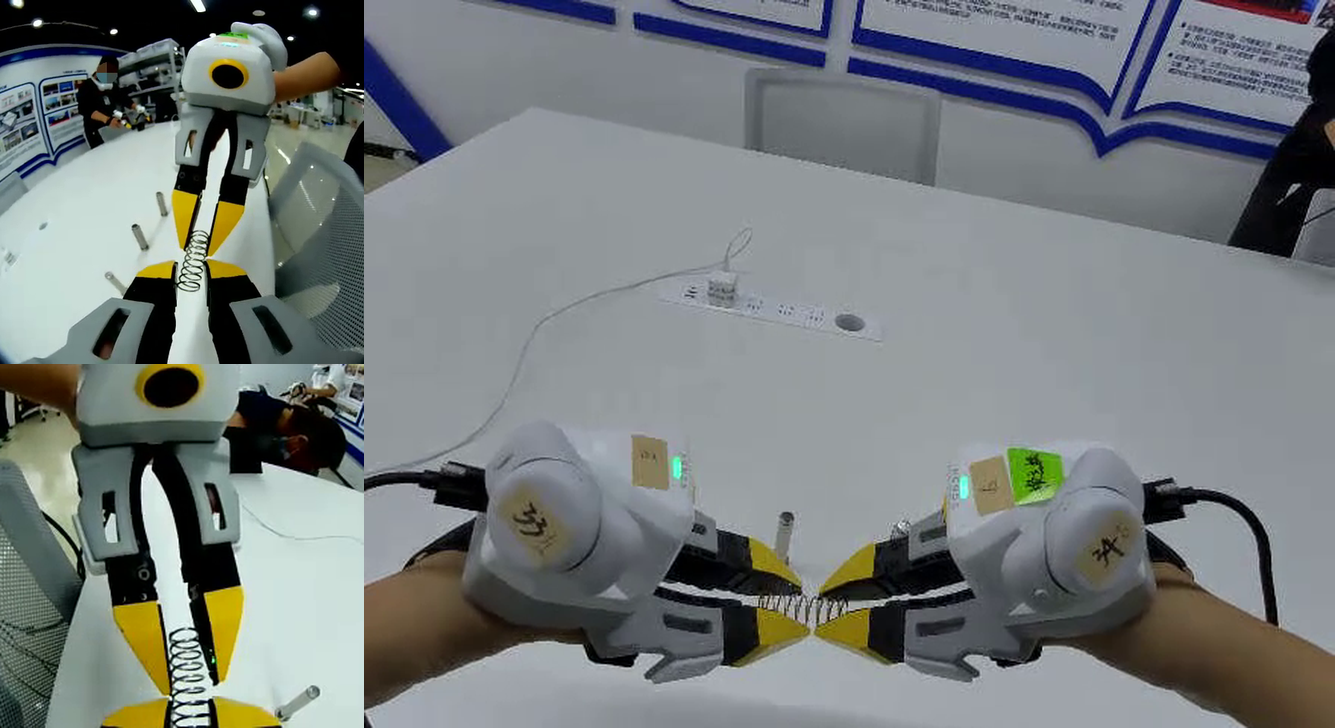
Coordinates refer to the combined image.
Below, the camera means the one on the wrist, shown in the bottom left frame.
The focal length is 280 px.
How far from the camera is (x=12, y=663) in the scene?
8.41 inches

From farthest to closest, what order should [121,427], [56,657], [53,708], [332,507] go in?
[332,507], [56,657], [53,708], [121,427]

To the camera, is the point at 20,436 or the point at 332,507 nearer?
the point at 332,507

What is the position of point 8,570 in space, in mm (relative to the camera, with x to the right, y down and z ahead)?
(-166, 20, 231)

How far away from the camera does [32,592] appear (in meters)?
0.260

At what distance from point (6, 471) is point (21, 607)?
0.433 feet

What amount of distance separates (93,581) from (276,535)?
306 mm

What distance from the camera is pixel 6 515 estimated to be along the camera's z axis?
0.223 m

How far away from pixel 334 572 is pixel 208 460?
14.10 inches

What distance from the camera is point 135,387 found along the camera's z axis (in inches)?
3.89

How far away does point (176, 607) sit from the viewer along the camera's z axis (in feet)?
0.997

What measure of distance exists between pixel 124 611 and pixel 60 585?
20.1 cm

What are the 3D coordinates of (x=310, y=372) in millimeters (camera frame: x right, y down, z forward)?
(2010, -2858, 3574)

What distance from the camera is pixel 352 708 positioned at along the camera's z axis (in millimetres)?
224

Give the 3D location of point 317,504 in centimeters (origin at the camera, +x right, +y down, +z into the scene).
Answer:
(31.6, -10.1, 59.9)

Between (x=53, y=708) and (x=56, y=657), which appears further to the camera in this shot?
(x=56, y=657)

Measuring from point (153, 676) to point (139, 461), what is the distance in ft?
0.363

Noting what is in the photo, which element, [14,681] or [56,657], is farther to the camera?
[56,657]

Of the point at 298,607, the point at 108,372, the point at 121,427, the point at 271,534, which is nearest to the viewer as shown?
the point at 108,372

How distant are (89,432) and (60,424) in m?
3.757

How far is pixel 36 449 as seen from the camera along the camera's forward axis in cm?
247.1

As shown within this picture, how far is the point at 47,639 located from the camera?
0.874 ft

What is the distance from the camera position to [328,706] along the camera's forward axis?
227 millimetres
